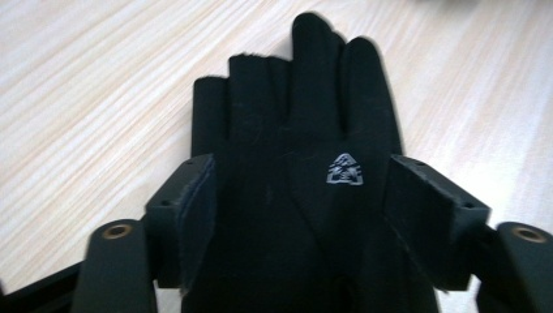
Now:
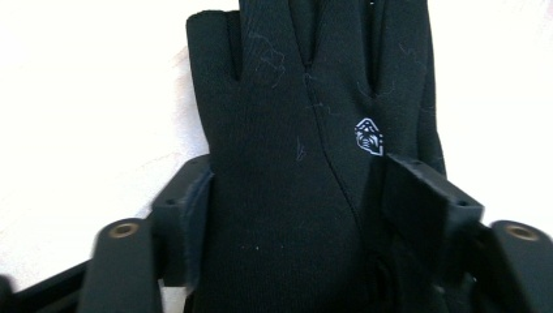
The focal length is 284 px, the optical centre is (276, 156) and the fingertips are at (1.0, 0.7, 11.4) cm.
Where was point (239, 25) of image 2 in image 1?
[229, 92]
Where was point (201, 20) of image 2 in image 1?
[205, 83]
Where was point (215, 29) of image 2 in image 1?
[215, 92]
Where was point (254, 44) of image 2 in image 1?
[239, 110]
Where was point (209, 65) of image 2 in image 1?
[207, 122]
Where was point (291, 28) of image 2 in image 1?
[270, 92]
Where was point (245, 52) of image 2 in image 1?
[233, 116]
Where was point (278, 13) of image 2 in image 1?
[260, 81]
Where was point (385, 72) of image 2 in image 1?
[353, 116]
